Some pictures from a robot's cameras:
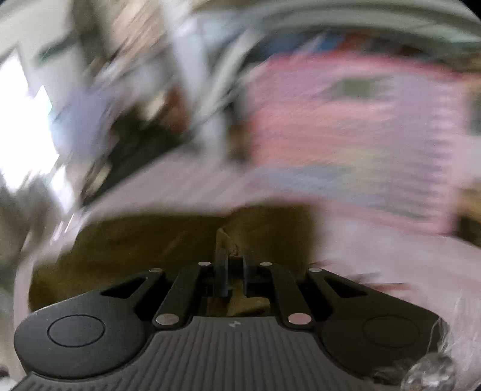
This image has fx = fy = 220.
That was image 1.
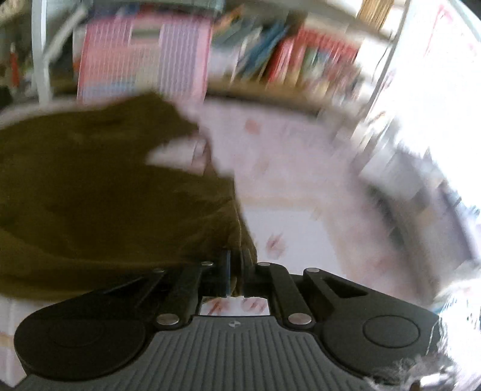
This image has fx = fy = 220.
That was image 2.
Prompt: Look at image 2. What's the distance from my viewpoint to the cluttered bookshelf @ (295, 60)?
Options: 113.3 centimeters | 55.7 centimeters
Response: 55.7 centimeters

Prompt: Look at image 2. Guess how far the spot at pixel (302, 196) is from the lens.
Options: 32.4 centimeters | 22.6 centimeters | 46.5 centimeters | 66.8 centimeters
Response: 32.4 centimeters

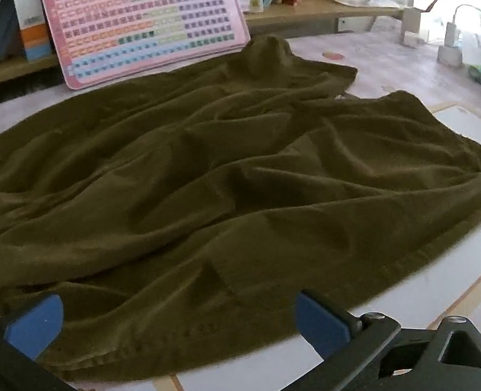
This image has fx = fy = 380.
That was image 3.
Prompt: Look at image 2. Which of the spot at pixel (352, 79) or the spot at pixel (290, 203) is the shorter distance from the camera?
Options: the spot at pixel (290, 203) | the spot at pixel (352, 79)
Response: the spot at pixel (290, 203)

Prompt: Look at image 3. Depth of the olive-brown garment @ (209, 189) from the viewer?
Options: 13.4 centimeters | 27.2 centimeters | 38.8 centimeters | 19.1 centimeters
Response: 27.2 centimeters

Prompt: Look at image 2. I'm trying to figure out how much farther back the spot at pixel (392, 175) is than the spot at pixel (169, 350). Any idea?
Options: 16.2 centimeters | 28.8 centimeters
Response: 28.8 centimeters

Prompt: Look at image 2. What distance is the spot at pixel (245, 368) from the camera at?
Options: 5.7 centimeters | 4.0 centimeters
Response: 4.0 centimeters

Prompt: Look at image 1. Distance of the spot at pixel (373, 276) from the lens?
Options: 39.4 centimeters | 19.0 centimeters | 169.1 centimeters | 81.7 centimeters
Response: 19.0 centimeters

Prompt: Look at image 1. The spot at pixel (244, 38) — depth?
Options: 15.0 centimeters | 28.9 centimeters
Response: 28.9 centimeters

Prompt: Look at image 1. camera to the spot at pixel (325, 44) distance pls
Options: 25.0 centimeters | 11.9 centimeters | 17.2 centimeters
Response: 25.0 centimeters

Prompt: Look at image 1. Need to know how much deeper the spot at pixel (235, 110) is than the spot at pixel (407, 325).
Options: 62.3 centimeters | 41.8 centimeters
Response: 41.8 centimeters

